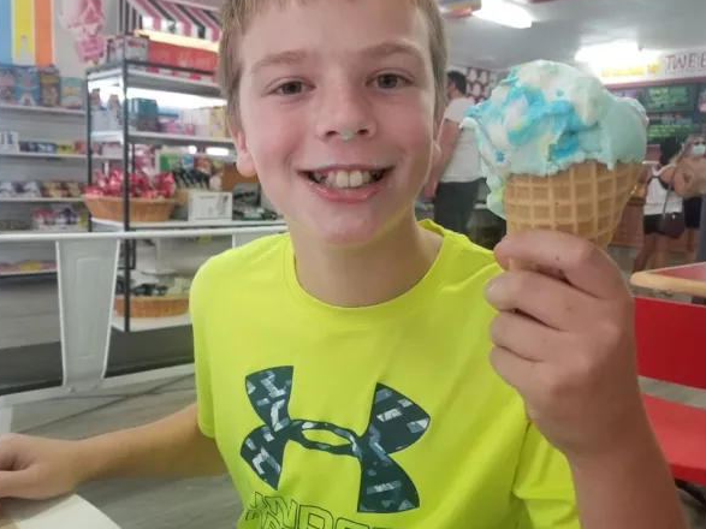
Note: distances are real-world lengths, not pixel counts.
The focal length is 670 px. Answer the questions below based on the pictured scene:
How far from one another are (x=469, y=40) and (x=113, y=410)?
976 centimetres

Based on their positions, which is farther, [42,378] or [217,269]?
[42,378]

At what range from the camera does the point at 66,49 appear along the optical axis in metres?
8.80

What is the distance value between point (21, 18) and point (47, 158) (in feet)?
6.41

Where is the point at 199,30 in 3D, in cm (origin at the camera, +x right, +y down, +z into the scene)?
(-211, -321, 910)

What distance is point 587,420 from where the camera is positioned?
671 millimetres

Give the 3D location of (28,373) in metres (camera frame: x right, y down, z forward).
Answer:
(-1.17, 0.39, 2.35)

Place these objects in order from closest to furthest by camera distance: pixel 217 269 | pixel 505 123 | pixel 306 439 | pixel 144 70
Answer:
pixel 505 123 < pixel 306 439 < pixel 217 269 < pixel 144 70

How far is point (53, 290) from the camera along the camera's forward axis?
7.34 meters

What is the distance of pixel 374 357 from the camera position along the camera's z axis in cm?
103

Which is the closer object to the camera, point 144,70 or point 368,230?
point 368,230

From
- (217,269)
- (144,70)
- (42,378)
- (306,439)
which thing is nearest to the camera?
(306,439)

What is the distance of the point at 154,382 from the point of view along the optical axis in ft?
13.8

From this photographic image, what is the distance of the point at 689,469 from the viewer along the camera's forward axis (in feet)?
5.92

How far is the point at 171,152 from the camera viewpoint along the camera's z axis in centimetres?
506

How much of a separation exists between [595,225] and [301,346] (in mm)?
493

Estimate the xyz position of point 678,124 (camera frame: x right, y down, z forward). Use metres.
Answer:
(5.73, -2.47, 12.02)

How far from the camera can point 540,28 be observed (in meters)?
10.4

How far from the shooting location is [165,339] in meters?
3.04

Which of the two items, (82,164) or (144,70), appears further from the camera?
(82,164)

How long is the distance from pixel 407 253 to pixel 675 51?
1287 centimetres

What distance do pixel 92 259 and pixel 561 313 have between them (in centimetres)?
205

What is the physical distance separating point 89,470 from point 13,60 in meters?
8.94
